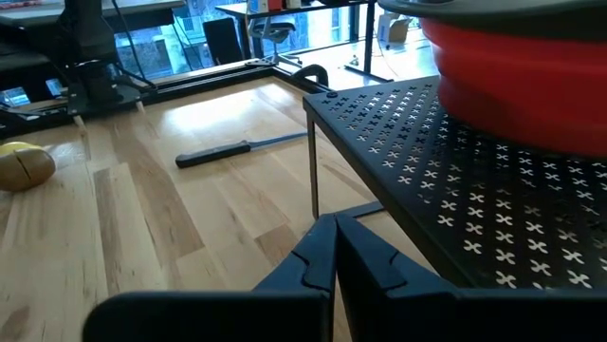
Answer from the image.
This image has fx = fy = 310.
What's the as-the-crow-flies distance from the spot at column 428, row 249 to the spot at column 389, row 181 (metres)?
0.040
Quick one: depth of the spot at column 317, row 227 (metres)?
0.091
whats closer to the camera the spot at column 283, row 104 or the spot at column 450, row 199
spot at column 450, row 199
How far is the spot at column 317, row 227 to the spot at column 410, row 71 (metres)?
3.886
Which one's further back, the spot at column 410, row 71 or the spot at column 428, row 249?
spot at column 410, row 71
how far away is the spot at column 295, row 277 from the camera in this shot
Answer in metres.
0.062
